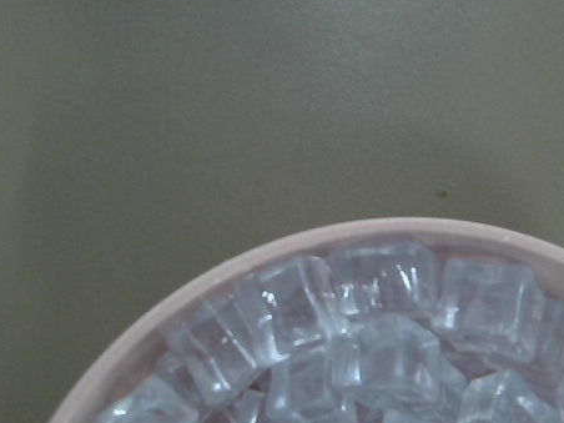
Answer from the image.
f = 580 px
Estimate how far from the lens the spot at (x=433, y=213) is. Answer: About 24.0 cm.
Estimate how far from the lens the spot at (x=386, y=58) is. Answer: About 24.1 cm.
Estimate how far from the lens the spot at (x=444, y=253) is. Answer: About 17.2 cm.
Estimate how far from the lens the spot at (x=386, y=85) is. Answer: About 24.1 cm.
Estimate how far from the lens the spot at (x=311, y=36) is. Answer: About 24.0 cm.
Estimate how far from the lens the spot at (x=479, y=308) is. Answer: About 17.0 cm.
